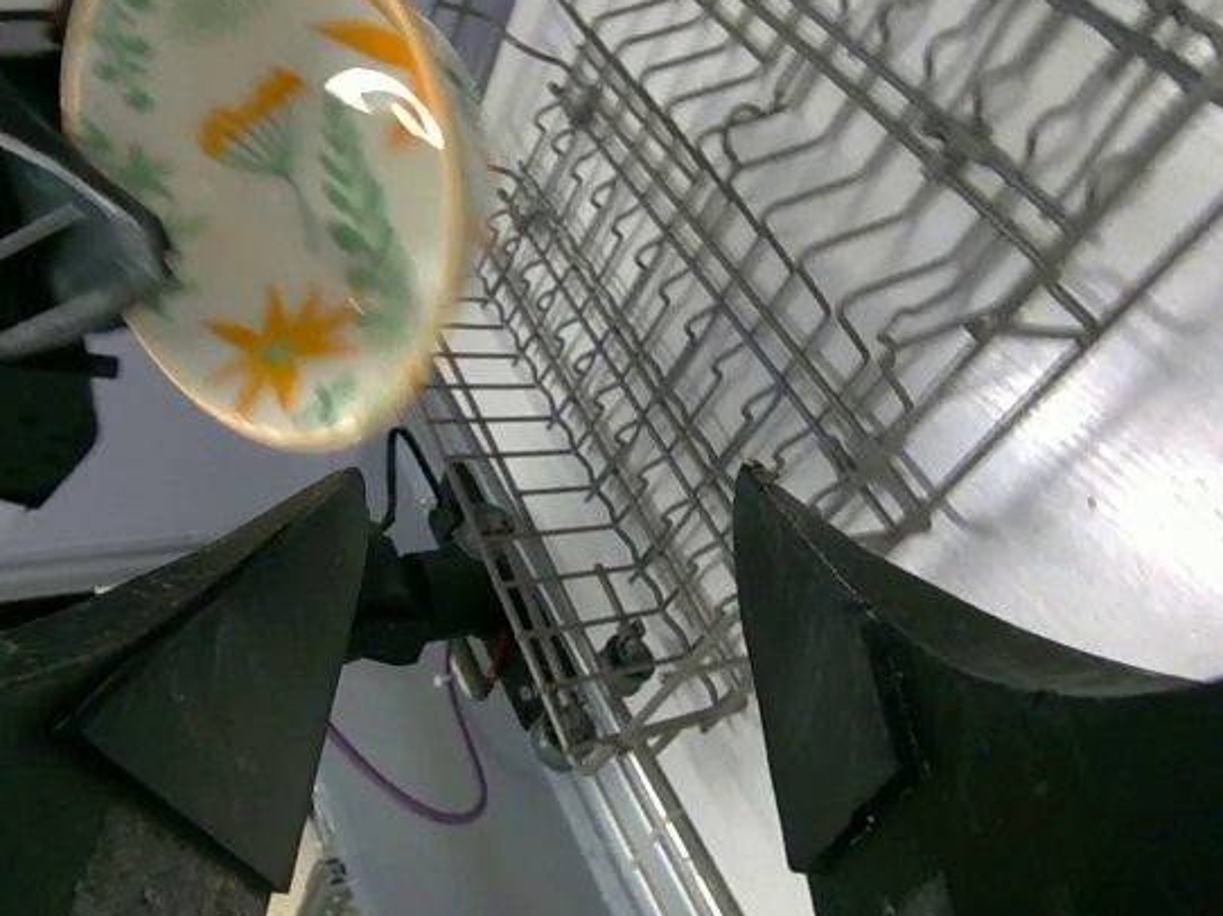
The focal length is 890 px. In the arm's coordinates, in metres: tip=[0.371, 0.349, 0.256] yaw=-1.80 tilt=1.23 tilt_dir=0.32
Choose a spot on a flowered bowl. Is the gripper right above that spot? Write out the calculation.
Flowered bowl: pixel (256, 82)
Where the gripper would land: (1178, 462)
Gap right in the picture: about -0.090 m
Gap up in the picture: about 0.094 m
Picture right, in the arm's axes = (cos(yaw), sin(yaw)) = (cos(-1.80), sin(-1.80)) = (-0.227, -0.974)
Picture up, in the arm's axes = (-sin(yaw), cos(yaw)) = (0.974, -0.227)
Move = gap right * picture right + gap up * picture up = -0.090 * (-0.227, -0.974) + 0.094 * (0.974, -0.227) = (0.112, 0.066) m
New position = tip + move = (0.371, 0.349) + (0.112, 0.066) = (0.483, 0.415) m
Distance to move = sqrt(0.112^2 + 0.066^2) = 0.130 m
Lined up (within 0.02 m)? 0.130 >= 0.02, so no
